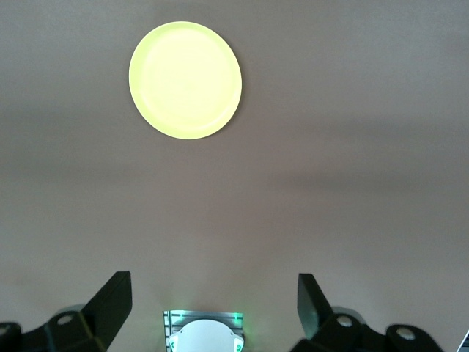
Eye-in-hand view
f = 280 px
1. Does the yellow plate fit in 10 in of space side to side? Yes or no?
yes
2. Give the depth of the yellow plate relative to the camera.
18.5 in
